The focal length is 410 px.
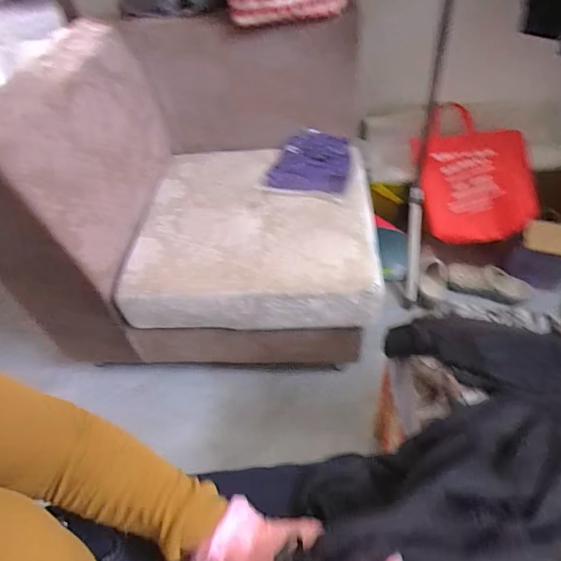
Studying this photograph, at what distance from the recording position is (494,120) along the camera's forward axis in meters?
1.46

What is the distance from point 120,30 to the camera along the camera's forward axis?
3.992 ft

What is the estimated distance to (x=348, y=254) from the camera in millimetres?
997

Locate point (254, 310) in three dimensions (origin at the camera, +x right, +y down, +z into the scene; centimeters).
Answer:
(-6.5, 7.6, 101.0)

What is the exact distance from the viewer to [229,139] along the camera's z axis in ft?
4.62

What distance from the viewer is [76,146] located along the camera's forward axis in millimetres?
998

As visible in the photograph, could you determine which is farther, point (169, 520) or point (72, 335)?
point (72, 335)

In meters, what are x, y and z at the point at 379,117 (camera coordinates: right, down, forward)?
(0.348, -0.574, 1.432)

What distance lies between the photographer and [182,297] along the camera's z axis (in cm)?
98.5

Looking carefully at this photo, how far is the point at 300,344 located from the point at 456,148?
3.111 feet

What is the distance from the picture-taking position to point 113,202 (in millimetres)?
1102

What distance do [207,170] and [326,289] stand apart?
636mm

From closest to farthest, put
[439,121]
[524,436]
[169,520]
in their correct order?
[169,520]
[524,436]
[439,121]

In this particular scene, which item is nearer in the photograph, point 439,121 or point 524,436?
point 524,436

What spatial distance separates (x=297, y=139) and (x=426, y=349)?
2.865 feet

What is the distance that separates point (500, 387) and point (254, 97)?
1117 mm

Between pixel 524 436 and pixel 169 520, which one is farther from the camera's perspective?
pixel 524 436

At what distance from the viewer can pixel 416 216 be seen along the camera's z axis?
55.36 inches

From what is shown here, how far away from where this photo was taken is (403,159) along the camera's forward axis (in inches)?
57.55

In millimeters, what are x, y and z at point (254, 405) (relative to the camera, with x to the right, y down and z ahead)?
(-83, 398, 1300)

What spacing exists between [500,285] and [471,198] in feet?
1.06

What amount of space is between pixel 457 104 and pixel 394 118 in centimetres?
23.3

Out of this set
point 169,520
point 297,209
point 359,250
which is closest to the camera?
point 169,520
